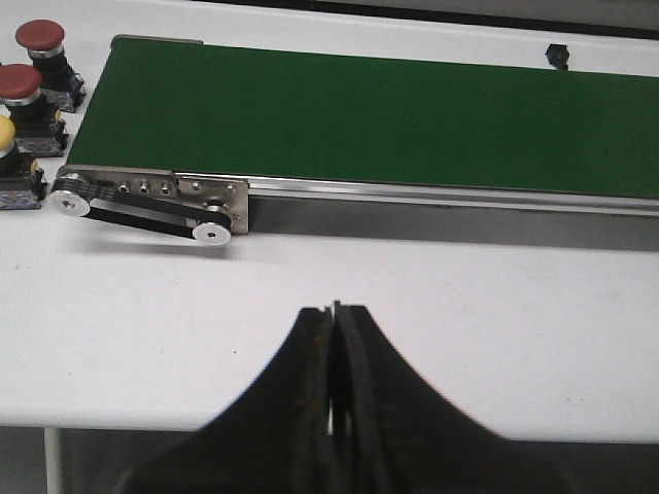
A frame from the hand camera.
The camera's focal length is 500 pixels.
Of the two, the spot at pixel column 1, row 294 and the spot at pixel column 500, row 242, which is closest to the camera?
the spot at pixel column 1, row 294
